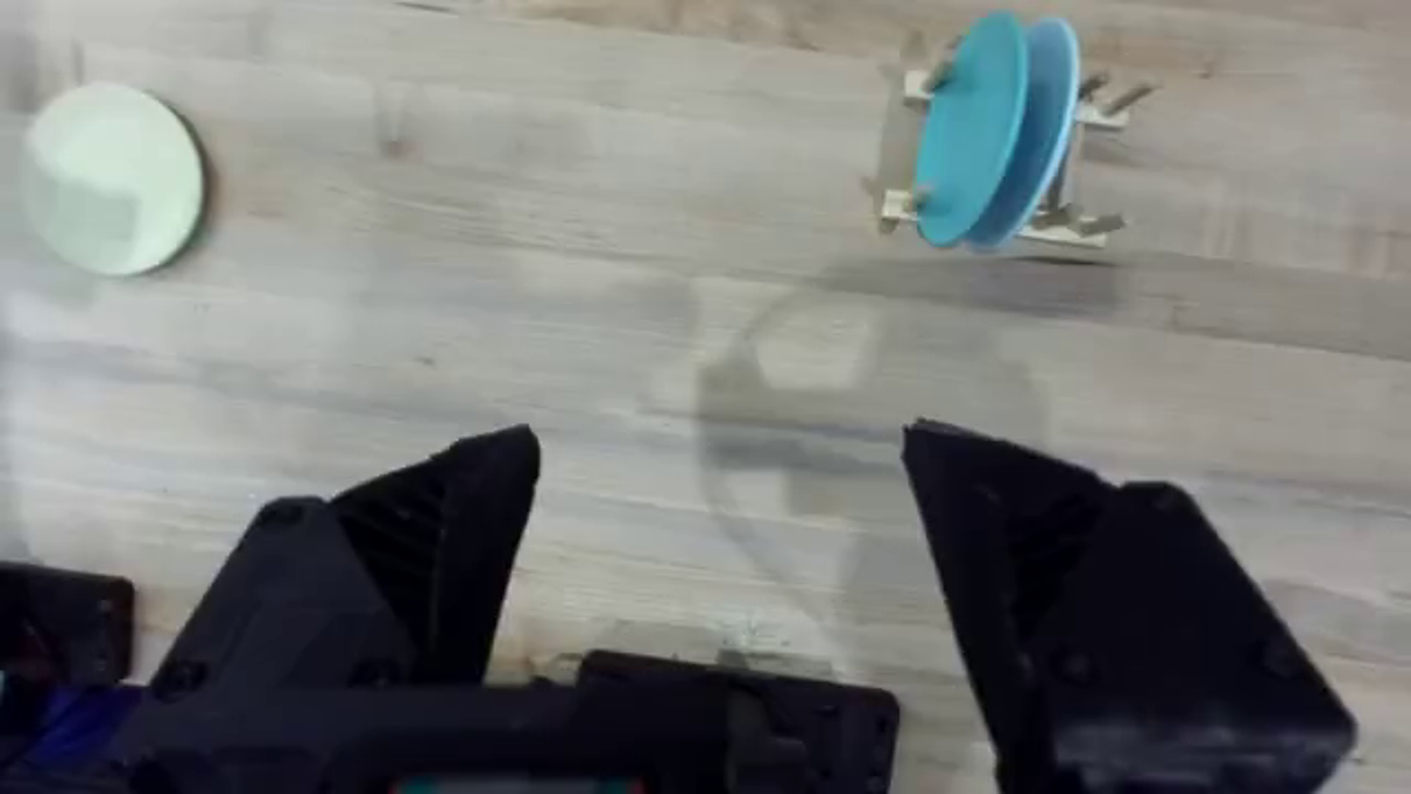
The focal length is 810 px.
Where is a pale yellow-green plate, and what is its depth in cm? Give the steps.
Pixel: (111, 168)
Endpoints: (112, 84), (112, 274)
Size in the image = 274 - 84 = 190 px
Real size ≈ 11.5 cm
Depth = focal length * real size / size in the image = 810 * 11.5 / 190 = 49.0 cm
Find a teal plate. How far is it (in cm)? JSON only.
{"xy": [977, 106], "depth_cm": 40.1}
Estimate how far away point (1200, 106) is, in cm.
46.6
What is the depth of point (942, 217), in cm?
42.1
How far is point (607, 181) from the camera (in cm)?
48.6
